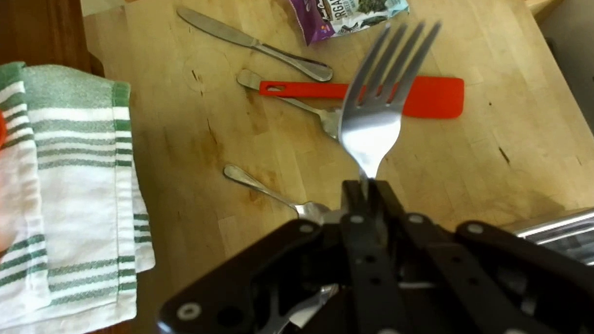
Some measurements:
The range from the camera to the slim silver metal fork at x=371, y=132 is 157mm.
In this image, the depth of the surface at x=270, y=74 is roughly 488mm.
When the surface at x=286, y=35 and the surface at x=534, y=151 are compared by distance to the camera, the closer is the surface at x=534, y=151.
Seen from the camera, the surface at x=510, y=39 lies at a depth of 460mm.
